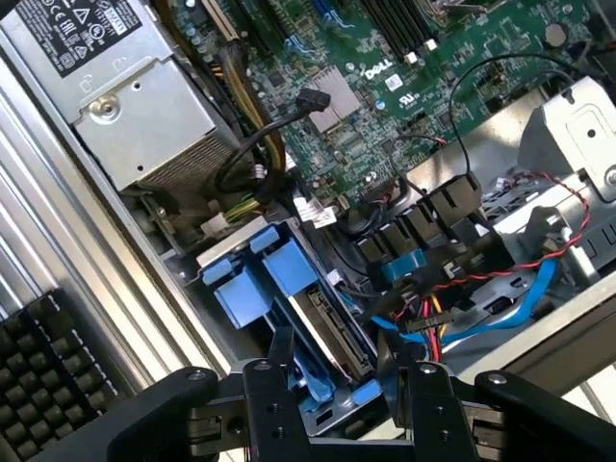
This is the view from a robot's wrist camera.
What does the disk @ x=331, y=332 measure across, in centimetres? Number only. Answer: 1.6
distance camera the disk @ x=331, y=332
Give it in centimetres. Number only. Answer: 22.1
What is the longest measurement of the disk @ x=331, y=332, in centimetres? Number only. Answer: 6.3
